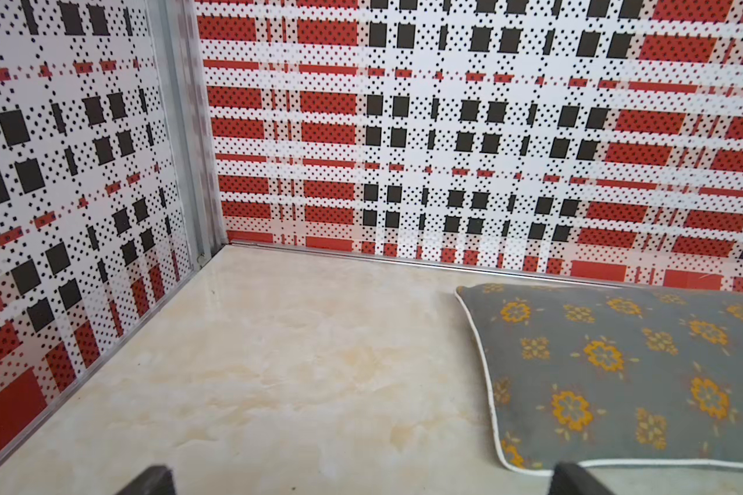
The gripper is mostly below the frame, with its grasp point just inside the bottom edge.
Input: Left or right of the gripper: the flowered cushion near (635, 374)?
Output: That's right.
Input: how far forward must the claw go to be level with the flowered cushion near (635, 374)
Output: 137 millimeters along the approach axis.
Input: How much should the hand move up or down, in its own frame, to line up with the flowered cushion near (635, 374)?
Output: Move 89 millimeters down.
